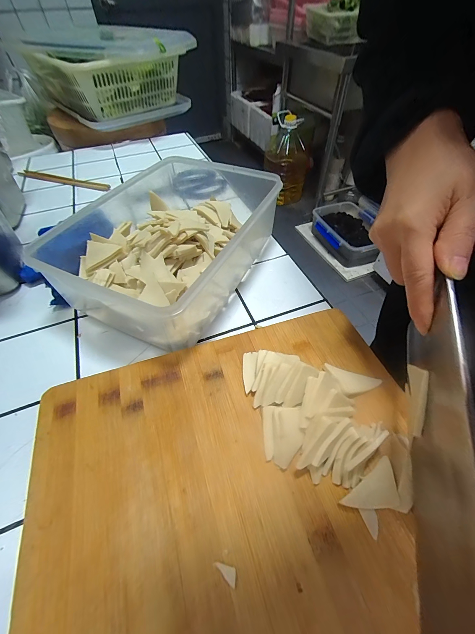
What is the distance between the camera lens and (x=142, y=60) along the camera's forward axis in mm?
604

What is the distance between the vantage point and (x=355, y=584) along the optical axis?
0.17m

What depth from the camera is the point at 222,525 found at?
187 mm

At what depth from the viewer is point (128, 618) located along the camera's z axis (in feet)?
0.53

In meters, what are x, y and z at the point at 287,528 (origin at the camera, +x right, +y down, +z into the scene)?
(0.035, 0.148, 0.187)

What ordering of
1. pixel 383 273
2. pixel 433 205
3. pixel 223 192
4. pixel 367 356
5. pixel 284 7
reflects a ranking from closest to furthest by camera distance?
pixel 433 205 → pixel 367 356 → pixel 223 192 → pixel 383 273 → pixel 284 7

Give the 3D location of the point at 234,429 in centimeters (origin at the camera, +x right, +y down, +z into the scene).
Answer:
(-0.3, 9.6, 22.7)

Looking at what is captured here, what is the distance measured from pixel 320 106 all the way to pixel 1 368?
75.38 inches

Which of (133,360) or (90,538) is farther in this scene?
(133,360)

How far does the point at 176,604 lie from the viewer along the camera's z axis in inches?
6.42

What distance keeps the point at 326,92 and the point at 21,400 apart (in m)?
1.91

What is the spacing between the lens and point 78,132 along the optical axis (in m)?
0.67

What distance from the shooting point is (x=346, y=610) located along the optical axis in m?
0.16

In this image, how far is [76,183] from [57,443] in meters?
0.54

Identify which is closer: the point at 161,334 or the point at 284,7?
the point at 161,334

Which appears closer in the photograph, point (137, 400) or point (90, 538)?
point (90, 538)

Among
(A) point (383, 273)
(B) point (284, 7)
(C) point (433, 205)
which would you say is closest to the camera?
(C) point (433, 205)

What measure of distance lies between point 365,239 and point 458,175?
1394mm

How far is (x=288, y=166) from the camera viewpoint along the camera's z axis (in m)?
1.66

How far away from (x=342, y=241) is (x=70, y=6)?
1.90 meters

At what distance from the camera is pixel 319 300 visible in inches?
13.56

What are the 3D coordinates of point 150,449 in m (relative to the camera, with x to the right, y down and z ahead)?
(-0.071, 0.108, 0.218)

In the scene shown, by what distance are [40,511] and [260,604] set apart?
162 mm
